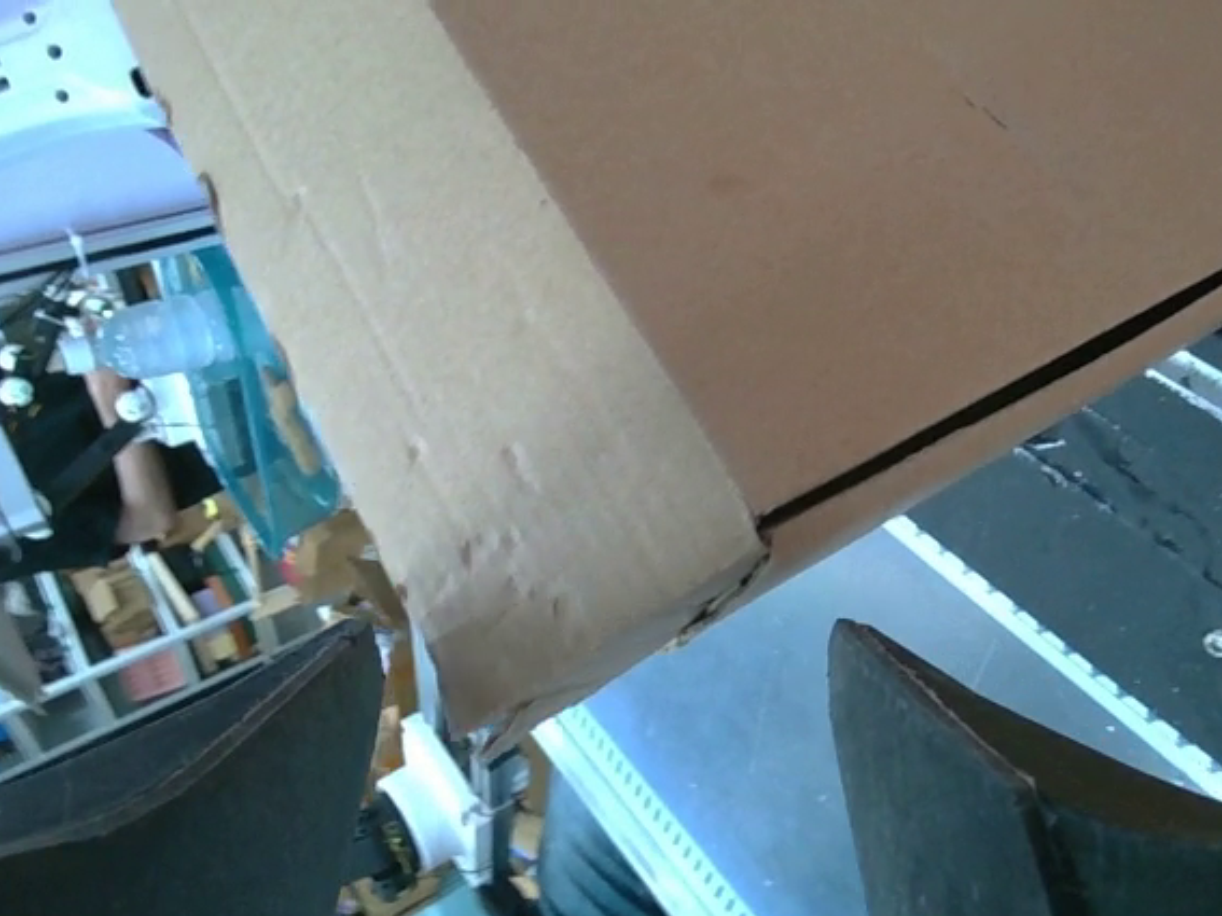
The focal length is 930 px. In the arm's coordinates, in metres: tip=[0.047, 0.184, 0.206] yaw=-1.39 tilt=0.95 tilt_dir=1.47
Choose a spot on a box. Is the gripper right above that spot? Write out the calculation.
Box: at (699, 259)
Where the gripper would land: (568, 623)
Error right in the picture ≈ -0.006 m (measured in the arm's xy plane; from this camera angle, the point appears right of the landing spot)
Error up in the picture ≈ 0.051 m
Picture right, in the arm's axes = (cos(yaw), sin(yaw)) = (cos(-1.39), sin(-1.39)) = (0.180, -0.984)
Picture up, in the arm's axes = (-sin(yaw), cos(yaw)) = (0.984, 0.180)
Move = error right × picture right + error up × picture up = -0.006 × (0.180, -0.984) + 0.051 × (0.984, 0.180) = (0.049, 0.015) m
Goal = tip + move = (0.047, 0.184) + (0.049, 0.015) = (0.096, 0.199) m
Distance to move = √(0.049² + 0.015²) = 0.051 m
Lined up (within 0.02 m)? 0.051 ≥ 0.02, so no
